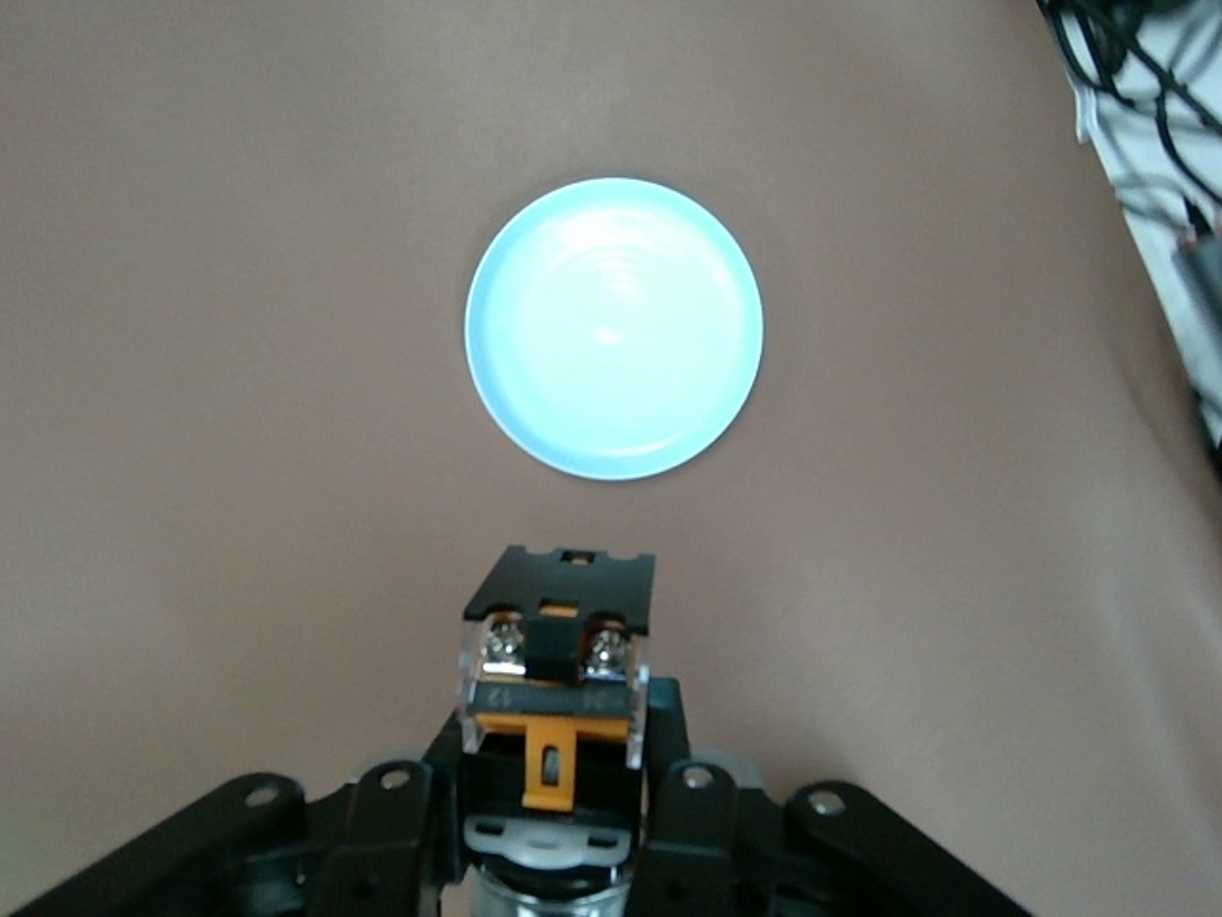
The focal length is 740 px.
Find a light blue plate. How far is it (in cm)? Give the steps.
Pixel: (617, 319)
Edges: (613, 178), (613, 478)
Size in the image = 478 - 178 = 300 px
Physical size ≈ 18.7 cm
Distance from the camera = focal length · physical size / size in the image = 740 · 18.7 / 300 = 46.1 cm
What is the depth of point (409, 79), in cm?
46.2
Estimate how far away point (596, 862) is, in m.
0.120
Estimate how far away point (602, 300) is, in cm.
47.4
